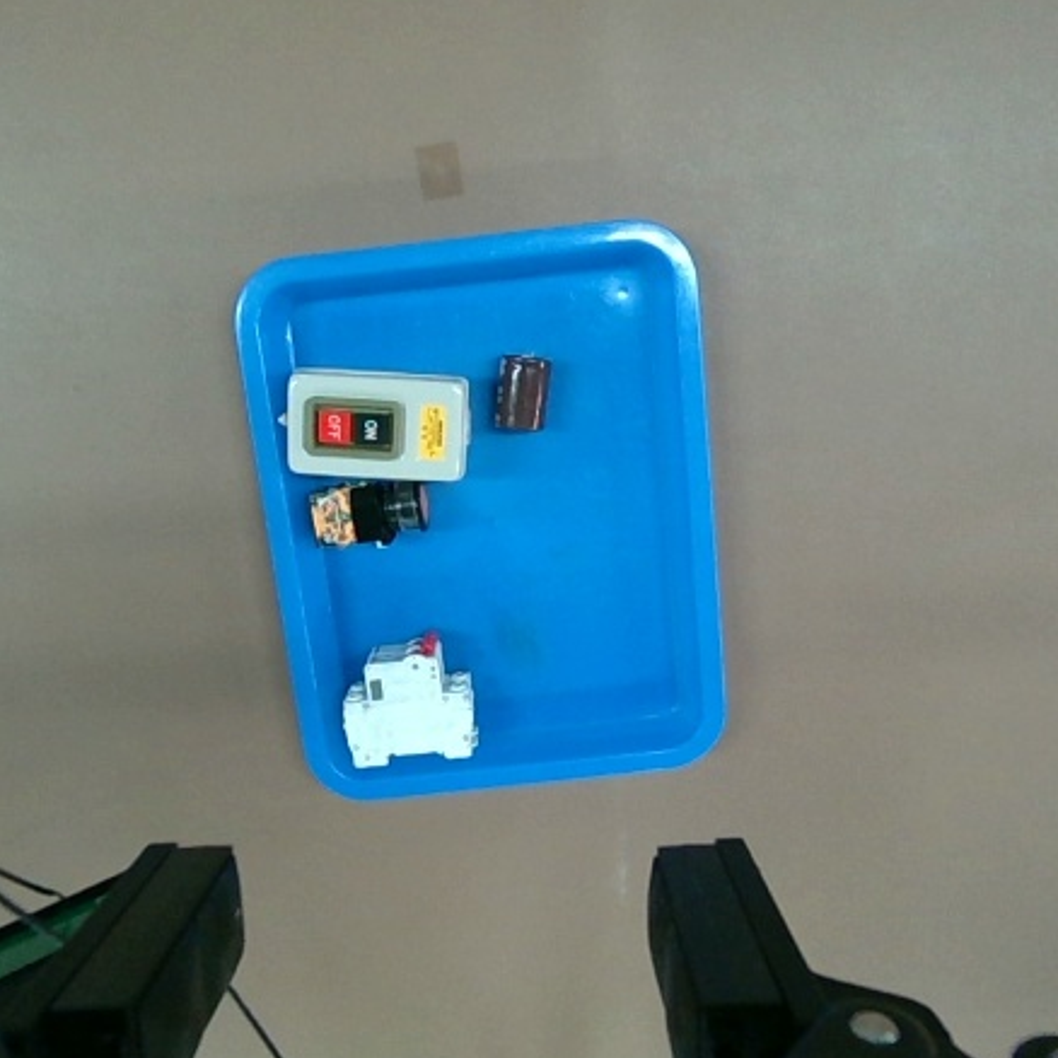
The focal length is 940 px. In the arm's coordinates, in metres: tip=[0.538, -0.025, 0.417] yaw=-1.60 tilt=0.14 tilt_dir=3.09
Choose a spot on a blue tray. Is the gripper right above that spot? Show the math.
Blue tray: at (564, 564)
Spot straight below the gripper: (489, 483)
Error right in the image ≈ 0.046 m
Error up in the image ≈ -0.052 m
Image right, in the arm's axes = (cos(yaw), sin(yaw)) = (cos(-1.60), sin(-1.60)) = (-0.029, -1.000)
Image up, in the arm's axes = (-sin(yaw), cos(yaw)) = (1.000, -0.029)
Move = error right * image right + error up * image up = 0.046 * (-0.029, -1.000) + (-0.052) * (1.000, -0.029) = (-0.053, -0.044) m
Target = tip + move = (0.538, -0.025) + (-0.053, -0.044) = (0.485, -0.069) m
Distance to move = sqrt((-0.053)^2 + (-0.044)^2) = 0.069 m
Lined up (within 0.02 m)? 0.069 >= 0.02, so no
